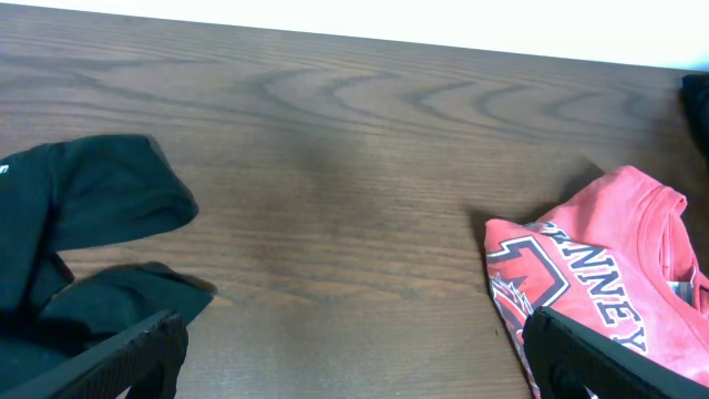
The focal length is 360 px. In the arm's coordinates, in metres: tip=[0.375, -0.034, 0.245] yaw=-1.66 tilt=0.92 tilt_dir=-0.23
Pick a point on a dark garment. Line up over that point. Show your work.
Dark garment: at (92, 192)
Where the gripper would land: (302, 358)
Gap right in the picture ≈ -0.200 m
Gap up in the picture ≈ 0.132 m
Picture right, in the arm's axes = (cos(yaw), sin(yaw)) = (cos(-1.66), sin(-1.66)) = (-0.089, -0.996)
Picture up, in the arm's axes = (-sin(yaw), cos(yaw)) = (0.996, -0.089)
Move = gap right × picture right + gap up × picture up = -0.200 × (-0.089, -0.996) + 0.132 × (0.996, -0.089) = (0.149, 0.187) m
Goal = tip + move = (0.375, -0.034) + (0.149, 0.187) = (0.524, 0.153) m
Distance to move = √(0.149² + 0.187²) = 0.239 m
Already lined up (within 0.02 m)? 0.239 ≥ 0.02, so no
